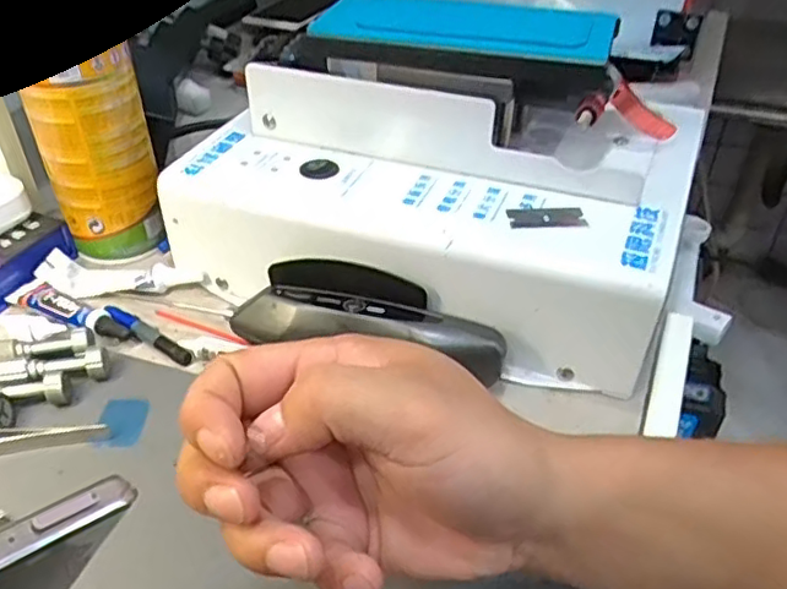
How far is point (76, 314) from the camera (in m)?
0.40
